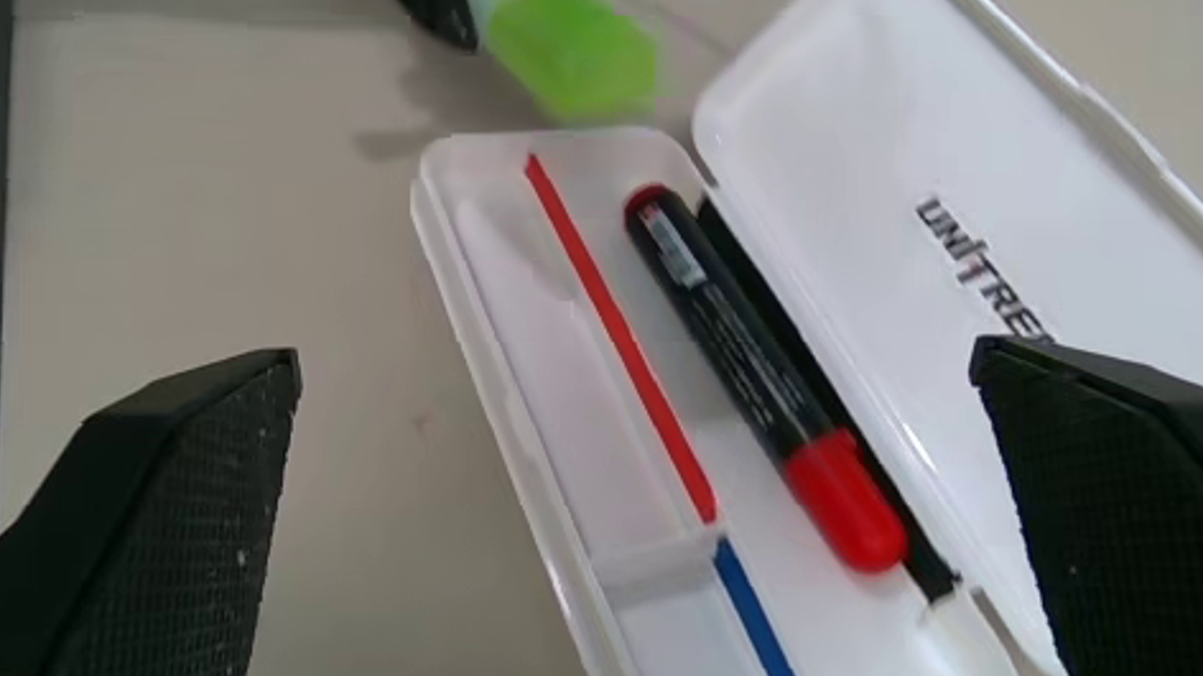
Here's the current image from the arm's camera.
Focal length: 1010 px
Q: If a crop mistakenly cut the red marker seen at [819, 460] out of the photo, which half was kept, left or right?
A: left
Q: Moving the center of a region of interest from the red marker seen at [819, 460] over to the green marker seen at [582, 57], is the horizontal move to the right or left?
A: left
